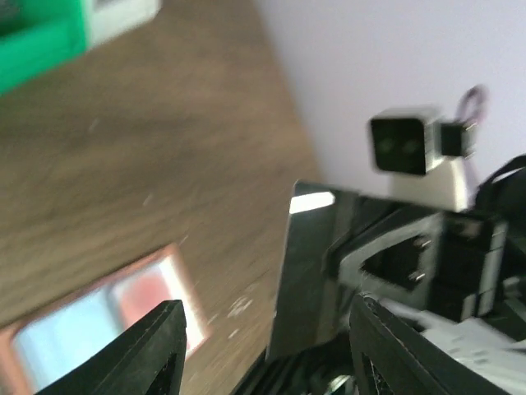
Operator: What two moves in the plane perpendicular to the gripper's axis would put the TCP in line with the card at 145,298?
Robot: 10.9 cm left, 12.8 cm down.
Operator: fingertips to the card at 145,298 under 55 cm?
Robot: Yes.
